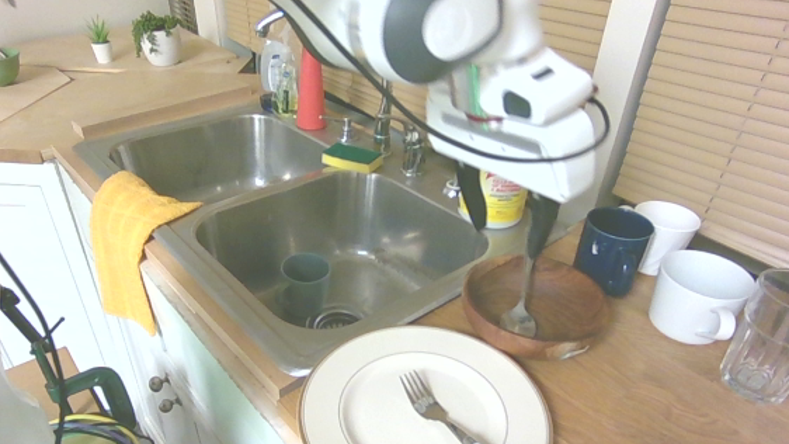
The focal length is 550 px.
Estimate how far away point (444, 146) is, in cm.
61.8
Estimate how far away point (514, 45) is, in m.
0.47
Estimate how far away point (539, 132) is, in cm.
47.4
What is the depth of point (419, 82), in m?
0.43
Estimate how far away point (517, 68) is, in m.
0.47
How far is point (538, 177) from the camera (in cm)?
51.4
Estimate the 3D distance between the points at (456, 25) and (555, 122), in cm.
12.7
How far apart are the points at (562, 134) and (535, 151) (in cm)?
4.1
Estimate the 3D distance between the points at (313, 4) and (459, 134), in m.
0.20
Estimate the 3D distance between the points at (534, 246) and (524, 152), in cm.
11.2
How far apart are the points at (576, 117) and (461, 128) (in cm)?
13.3
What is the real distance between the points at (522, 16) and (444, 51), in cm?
9.7
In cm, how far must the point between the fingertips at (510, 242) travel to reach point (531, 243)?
5.1
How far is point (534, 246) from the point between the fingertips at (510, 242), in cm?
5.3
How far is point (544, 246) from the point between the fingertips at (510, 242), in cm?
5.3
